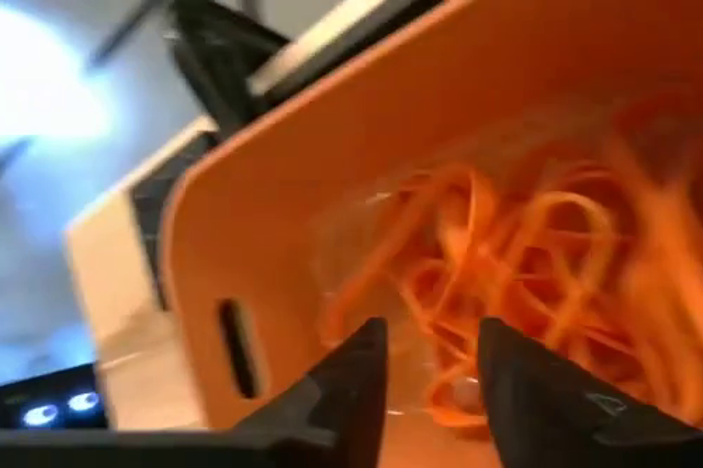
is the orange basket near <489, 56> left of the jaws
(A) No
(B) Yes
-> A
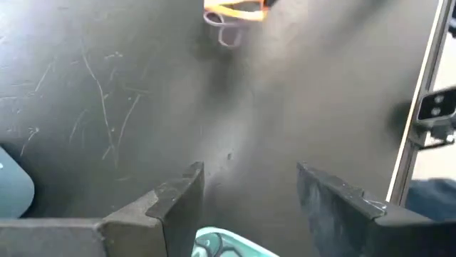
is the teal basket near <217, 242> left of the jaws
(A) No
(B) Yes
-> B
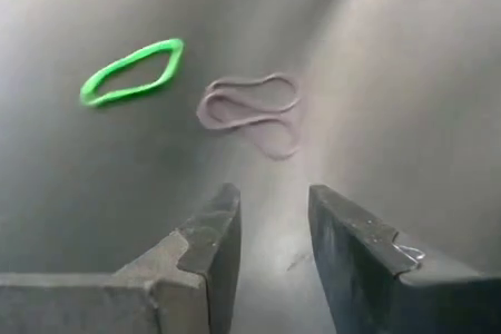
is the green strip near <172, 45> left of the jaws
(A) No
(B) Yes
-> B
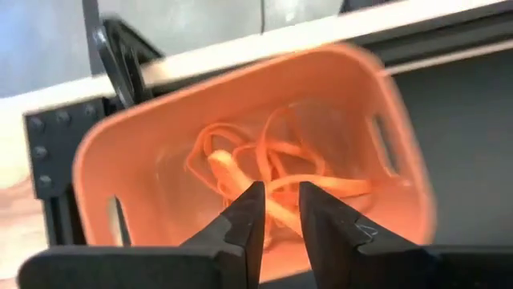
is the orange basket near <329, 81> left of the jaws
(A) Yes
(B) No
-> B
